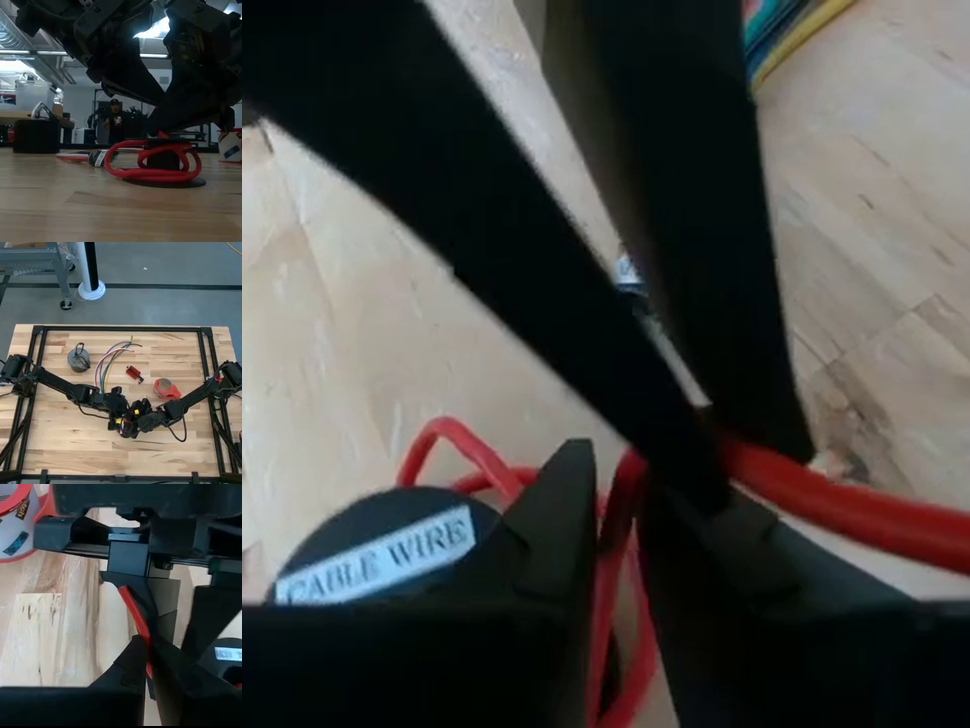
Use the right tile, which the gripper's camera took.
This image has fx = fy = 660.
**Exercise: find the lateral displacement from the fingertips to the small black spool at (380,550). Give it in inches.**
left 1.5

